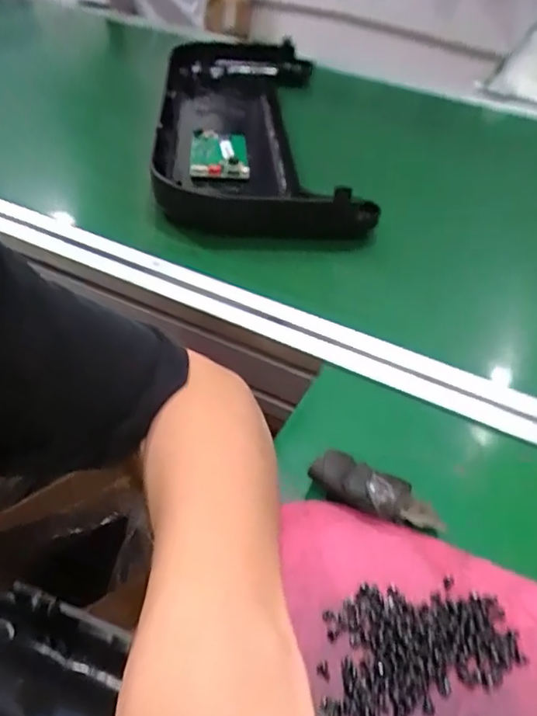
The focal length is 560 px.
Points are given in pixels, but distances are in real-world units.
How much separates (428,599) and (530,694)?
0.173 ft

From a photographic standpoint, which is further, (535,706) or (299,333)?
(299,333)

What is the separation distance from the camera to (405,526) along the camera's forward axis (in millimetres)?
291

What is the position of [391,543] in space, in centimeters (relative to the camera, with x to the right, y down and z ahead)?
(6.2, 9.3, 28.2)

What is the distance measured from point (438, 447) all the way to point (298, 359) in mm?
122

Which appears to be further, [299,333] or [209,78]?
[209,78]

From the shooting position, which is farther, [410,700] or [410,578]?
[410,578]

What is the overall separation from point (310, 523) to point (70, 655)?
0.123m

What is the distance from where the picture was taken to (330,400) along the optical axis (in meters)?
0.364

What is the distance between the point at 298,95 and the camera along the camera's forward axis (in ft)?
2.960

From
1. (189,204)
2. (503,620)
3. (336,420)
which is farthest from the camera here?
(189,204)

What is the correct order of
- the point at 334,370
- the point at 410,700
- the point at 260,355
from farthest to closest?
the point at 260,355 → the point at 334,370 → the point at 410,700

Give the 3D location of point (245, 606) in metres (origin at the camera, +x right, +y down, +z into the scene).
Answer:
(-0.007, 0.081, 0.183)

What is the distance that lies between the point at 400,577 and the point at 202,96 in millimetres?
759

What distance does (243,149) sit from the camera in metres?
0.645

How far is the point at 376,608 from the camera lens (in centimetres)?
25.6

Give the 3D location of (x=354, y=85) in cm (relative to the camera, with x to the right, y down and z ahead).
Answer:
(12.1, -38.4, 79.4)

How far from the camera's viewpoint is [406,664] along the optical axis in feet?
0.781

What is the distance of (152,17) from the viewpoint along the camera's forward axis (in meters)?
1.343

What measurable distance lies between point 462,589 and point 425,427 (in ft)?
0.350

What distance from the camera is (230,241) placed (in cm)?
50.8

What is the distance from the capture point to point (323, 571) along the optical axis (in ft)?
0.873

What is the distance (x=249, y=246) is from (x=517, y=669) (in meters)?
0.374
